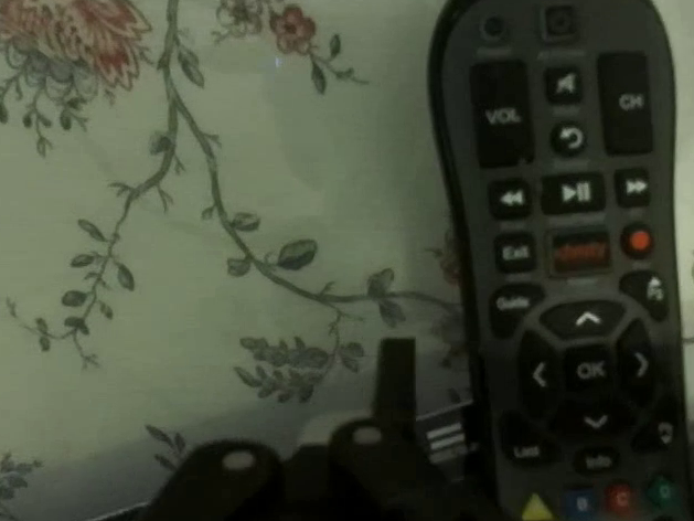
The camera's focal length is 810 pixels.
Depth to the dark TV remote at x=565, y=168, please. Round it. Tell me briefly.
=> 0.16 meters, roughly.
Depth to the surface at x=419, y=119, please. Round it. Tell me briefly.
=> 0.19 meters, roughly.
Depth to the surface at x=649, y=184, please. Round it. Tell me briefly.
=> 0.17 meters, roughly.
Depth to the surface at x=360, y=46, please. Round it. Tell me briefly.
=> 0.19 meters, roughly.
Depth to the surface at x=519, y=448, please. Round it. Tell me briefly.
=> 0.17 meters, roughly.
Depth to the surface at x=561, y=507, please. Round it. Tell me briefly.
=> 0.18 meters, roughly.
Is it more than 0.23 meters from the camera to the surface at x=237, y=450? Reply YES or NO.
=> NO
